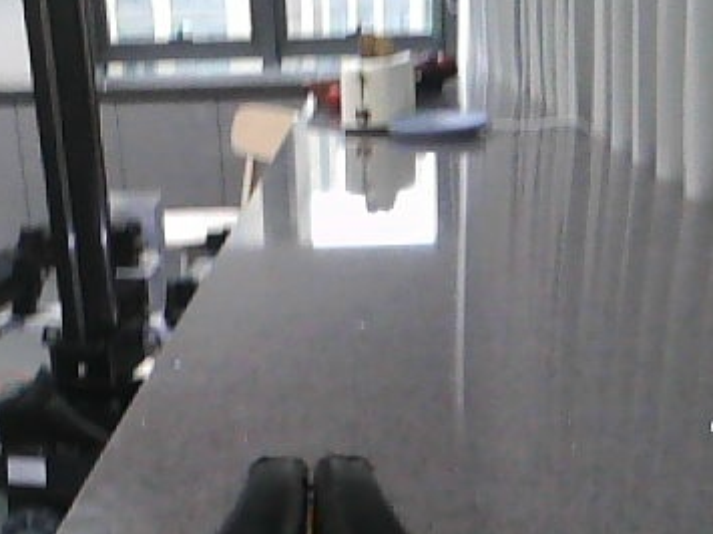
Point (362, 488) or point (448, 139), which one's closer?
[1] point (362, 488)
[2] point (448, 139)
1
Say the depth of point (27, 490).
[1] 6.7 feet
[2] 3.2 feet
1
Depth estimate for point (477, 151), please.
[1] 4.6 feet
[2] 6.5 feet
2
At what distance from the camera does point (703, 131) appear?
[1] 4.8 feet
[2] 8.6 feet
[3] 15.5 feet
1
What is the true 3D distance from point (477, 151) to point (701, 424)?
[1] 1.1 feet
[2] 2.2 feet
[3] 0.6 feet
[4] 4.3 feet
4
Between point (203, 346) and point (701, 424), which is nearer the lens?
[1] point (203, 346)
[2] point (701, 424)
2
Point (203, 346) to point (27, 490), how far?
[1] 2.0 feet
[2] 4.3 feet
2
